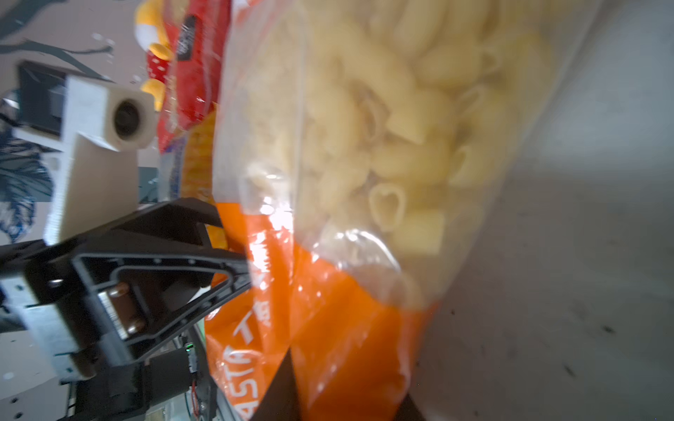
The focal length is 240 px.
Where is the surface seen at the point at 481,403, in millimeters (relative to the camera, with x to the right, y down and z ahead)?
(53, 67, 86)

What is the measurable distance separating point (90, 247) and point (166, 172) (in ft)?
0.858

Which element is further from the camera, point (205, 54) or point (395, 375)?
point (205, 54)

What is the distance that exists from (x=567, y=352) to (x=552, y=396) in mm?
14

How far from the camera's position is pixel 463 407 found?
90mm

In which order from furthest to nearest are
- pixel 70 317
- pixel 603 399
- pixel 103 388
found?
pixel 103 388, pixel 70 317, pixel 603 399

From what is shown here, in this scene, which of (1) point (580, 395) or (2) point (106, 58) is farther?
(2) point (106, 58)

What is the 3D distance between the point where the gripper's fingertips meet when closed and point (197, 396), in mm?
412

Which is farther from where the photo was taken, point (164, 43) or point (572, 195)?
point (164, 43)

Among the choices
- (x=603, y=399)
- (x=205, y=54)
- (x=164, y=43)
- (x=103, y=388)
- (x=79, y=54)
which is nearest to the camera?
(x=603, y=399)

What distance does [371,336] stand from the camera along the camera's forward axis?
0.062 m

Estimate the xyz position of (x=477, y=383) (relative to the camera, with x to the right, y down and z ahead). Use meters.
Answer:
(0.052, 0.061, 0.087)

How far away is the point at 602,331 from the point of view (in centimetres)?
6.4

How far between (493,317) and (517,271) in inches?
0.71

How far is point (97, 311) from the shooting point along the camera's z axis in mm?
121

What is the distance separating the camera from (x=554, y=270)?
0.070m

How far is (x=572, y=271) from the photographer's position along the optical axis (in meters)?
0.067

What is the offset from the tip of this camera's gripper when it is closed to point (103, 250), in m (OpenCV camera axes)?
(-0.111, -0.031, 0.020)

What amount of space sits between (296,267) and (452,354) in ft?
0.236

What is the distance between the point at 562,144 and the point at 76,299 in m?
0.215

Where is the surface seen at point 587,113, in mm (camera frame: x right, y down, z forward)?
(66, -23, 62)

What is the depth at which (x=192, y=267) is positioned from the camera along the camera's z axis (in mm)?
125

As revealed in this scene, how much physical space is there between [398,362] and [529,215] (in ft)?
0.189

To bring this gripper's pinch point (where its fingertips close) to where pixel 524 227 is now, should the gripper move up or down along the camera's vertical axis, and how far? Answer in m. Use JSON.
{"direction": "up", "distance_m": 0.044}

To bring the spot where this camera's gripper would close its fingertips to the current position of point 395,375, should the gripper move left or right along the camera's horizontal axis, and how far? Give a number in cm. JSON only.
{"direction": "right", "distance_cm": 1.7}

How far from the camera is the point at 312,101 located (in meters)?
0.061

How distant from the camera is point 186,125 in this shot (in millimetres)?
288
